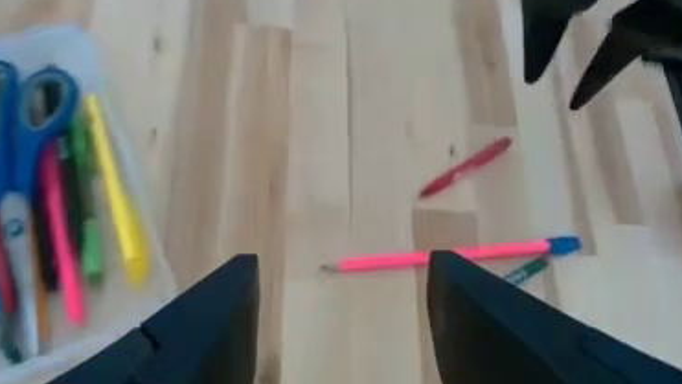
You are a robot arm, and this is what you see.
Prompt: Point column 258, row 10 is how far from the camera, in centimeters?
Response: around 47.0 cm

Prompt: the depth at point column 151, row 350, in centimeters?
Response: around 6.7 cm

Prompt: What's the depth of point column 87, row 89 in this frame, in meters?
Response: around 0.391 m

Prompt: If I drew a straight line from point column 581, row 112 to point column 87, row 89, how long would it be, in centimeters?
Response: around 37.8 cm

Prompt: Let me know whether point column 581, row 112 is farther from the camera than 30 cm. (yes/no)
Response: yes

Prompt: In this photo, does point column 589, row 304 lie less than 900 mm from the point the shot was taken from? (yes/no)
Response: yes

